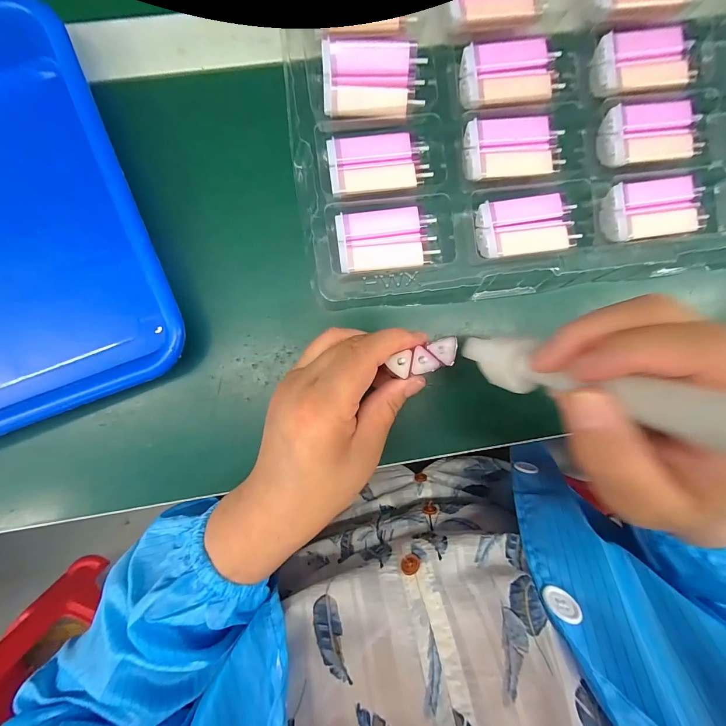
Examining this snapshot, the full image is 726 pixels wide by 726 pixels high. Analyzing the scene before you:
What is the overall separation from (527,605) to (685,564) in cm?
10.6

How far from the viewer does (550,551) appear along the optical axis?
0.702ft

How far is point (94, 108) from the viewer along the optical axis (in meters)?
0.21

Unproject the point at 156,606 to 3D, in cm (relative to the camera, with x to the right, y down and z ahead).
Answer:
(-11.6, 13.7, 19.0)

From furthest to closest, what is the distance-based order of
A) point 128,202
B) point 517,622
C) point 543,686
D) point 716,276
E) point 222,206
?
point 716,276
point 222,206
point 128,202
point 517,622
point 543,686

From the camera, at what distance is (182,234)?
0.23 m

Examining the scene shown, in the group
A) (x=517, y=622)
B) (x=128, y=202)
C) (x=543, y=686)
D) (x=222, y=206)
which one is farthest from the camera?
(x=222, y=206)

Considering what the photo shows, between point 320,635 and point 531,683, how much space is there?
10.8 centimetres

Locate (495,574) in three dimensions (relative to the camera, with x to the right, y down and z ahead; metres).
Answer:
(0.079, 0.126, 0.201)

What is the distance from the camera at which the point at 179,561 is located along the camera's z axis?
0.20m

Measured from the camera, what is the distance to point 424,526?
0.874 ft

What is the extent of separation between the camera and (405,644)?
18.9 centimetres

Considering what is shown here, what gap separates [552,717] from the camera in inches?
5.97

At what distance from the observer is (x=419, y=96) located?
235 mm

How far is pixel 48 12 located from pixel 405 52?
22.1 cm

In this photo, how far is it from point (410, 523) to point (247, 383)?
16.7cm

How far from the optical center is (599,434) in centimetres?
12.9

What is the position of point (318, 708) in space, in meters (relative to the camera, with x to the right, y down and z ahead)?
(-0.021, 0.167, 0.164)

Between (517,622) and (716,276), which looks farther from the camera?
(716,276)

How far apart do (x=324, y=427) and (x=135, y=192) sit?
0.644 feet

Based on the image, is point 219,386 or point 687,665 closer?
point 687,665

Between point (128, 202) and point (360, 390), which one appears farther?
point (128, 202)

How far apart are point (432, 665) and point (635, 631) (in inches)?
4.09
